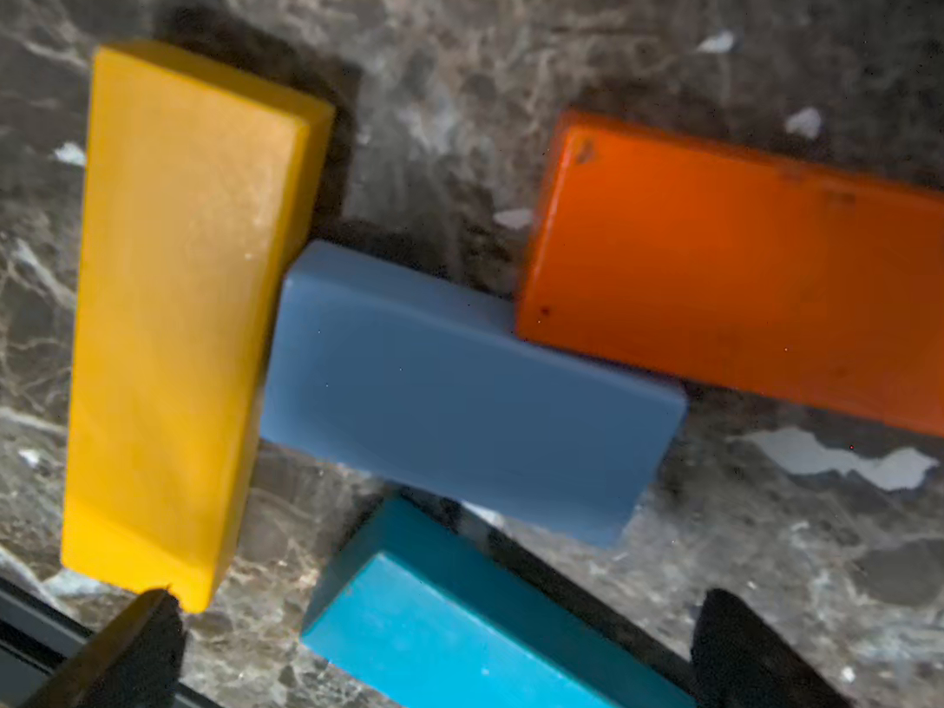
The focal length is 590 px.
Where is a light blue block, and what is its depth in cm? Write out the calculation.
Position in the image: (407, 385)
Edges: (275, 334), (661, 459)
Apparent size = sqrt((661 - 275)**2 + (459 - 334)**2) = 406 px
Physical size ~ 5.9 cm
Distance from the camera = focal length * physical size / apparent size = 590 * 5.9 / 406 = 8.6 cm
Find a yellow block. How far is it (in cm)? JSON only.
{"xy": [205, 147], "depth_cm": 7.7}
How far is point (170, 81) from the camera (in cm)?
7.4
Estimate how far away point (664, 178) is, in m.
0.072
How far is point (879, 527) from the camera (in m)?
0.103
